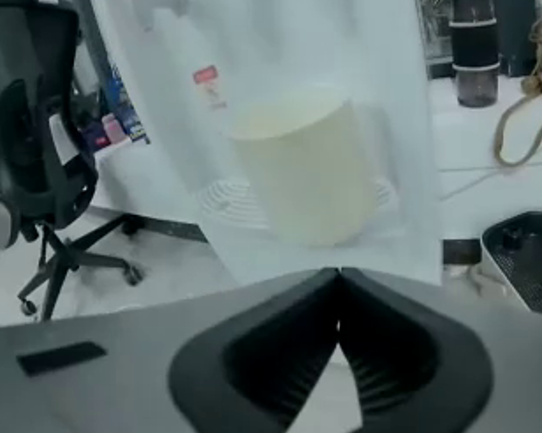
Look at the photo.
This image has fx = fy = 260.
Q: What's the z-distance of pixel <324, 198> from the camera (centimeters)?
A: about 15.3 centimeters
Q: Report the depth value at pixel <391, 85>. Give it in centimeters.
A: about 13.4 centimeters
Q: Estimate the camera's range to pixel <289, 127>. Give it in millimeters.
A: about 132 millimeters
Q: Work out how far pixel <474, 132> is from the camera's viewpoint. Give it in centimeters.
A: about 36.3 centimeters
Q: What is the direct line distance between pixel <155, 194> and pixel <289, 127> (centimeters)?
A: about 99.2 centimeters
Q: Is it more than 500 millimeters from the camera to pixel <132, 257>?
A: yep
